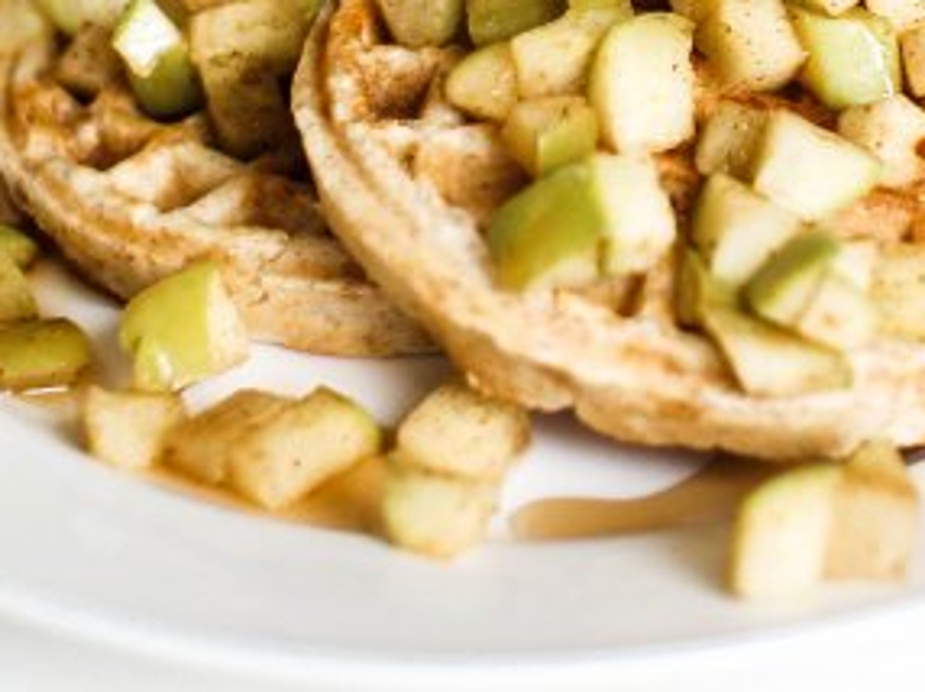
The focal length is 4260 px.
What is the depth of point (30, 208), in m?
0.521
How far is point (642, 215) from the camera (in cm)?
46.7
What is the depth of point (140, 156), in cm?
51.6
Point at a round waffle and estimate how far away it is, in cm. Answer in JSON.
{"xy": [638, 331], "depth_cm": 46.5}
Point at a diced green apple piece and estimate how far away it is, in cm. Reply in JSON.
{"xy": [302, 447], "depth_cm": 46.6}
